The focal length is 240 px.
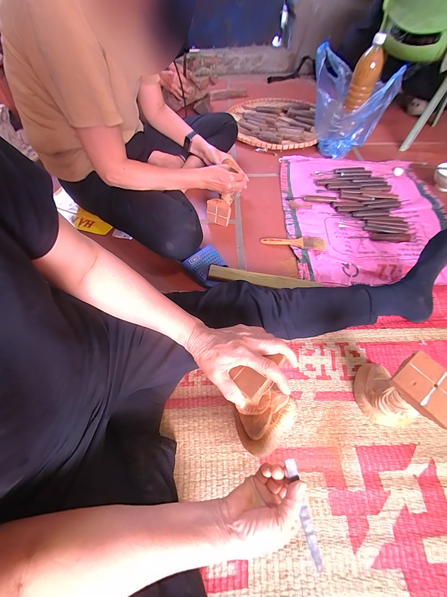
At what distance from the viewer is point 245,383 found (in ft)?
1.06

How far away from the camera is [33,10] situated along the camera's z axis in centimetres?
37.9

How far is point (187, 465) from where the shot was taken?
0.42 meters

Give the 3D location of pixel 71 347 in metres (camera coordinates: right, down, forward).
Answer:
(-0.171, 0.055, 0.271)

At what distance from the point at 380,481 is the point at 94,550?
1.403ft

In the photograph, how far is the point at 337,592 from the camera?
13.33 inches

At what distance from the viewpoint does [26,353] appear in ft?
0.69

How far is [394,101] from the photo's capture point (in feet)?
3.60

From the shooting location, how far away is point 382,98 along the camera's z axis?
0.75m

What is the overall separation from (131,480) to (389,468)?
1.381ft

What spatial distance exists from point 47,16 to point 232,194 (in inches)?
18.89

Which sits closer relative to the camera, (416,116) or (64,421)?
(64,421)

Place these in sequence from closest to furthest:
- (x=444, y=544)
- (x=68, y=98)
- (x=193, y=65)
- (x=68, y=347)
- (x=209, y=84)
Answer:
(x=68, y=347), (x=444, y=544), (x=68, y=98), (x=209, y=84), (x=193, y=65)

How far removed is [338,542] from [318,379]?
243 millimetres

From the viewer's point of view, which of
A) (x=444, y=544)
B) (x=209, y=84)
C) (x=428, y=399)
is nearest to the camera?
(x=428, y=399)

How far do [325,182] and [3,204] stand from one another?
90.4 cm

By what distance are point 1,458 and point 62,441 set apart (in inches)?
4.40

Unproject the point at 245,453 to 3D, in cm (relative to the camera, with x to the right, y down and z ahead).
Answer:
(4.0, 27.7, 43.1)

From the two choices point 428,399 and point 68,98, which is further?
point 68,98

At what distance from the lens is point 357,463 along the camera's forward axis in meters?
0.42

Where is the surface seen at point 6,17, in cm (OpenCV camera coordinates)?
(-38.3, -49.5, 42.4)

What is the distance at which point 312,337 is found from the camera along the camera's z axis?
538mm

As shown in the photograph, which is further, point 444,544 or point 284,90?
point 284,90
